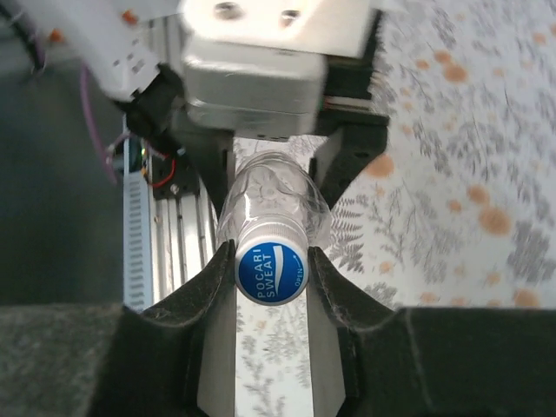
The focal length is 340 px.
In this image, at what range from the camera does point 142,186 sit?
0.532 metres

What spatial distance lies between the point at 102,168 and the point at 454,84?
59.3 cm

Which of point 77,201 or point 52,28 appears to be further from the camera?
point 77,201

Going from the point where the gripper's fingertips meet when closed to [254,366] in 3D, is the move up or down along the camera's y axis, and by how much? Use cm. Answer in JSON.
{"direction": "down", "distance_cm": 17.5}

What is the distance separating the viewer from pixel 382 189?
1.614 feet

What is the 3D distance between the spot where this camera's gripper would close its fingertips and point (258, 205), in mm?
26

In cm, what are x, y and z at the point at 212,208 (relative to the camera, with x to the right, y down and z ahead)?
(-9.9, 0.3, 50.4)

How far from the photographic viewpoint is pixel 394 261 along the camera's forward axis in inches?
17.67

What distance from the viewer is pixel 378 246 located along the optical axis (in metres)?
0.460

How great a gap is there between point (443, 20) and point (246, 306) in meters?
0.603

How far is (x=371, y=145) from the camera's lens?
0.160 m

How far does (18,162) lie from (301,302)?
20.89 inches

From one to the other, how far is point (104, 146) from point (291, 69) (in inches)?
22.23

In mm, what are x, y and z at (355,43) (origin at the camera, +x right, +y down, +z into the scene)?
(22, -47, 97)

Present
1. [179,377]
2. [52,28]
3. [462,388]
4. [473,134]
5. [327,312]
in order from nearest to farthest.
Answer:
[462,388] → [179,377] → [327,312] → [52,28] → [473,134]

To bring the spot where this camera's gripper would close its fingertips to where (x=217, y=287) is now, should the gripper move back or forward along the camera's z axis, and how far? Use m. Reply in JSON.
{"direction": "back", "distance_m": 0.055}

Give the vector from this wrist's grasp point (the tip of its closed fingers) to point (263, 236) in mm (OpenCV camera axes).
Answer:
(-4, -8, -23)

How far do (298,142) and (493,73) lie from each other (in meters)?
0.343

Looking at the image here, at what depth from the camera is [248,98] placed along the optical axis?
10.4cm

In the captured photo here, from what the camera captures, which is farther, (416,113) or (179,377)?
(416,113)

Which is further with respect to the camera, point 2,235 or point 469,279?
point 2,235

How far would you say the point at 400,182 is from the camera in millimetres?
494

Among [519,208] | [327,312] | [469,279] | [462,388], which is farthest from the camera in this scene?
[519,208]

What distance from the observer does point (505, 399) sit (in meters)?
0.029

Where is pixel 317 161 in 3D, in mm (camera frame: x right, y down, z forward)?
(25, -30, 223)

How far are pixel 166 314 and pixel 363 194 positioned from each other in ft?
1.461

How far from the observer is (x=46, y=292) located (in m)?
0.477
